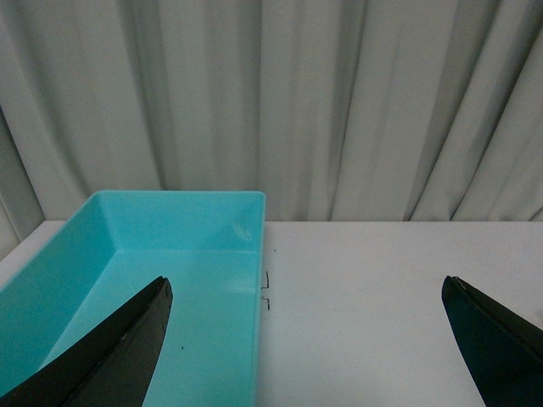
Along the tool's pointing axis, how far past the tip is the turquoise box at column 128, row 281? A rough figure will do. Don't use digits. twenty-seven centimetres
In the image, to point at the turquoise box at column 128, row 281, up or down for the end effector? down
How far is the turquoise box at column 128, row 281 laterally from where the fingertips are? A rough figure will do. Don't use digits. left by twenty centimetres
